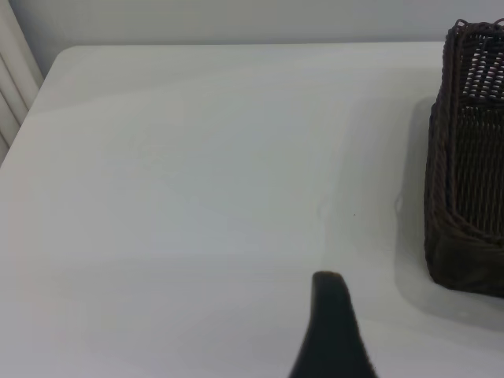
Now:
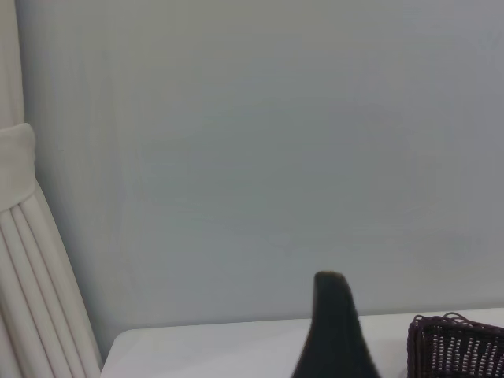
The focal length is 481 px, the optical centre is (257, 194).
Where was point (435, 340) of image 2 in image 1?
[475, 56]
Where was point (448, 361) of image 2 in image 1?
[485, 86]
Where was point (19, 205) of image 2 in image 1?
out of view
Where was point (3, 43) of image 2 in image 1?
out of view
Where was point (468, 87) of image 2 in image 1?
out of view
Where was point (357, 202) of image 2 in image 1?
out of view
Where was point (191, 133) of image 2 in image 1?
out of view
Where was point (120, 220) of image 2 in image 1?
out of view
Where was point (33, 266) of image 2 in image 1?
out of view
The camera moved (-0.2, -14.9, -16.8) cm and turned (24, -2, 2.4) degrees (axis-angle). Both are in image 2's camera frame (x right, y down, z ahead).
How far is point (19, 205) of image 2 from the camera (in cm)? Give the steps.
In image 1: out of view, so can't triangulate
Depth by eye ≈ 67.8 cm
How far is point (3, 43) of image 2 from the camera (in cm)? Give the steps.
In image 1: out of view, so can't triangulate
Depth by eye ≈ 62.2 cm
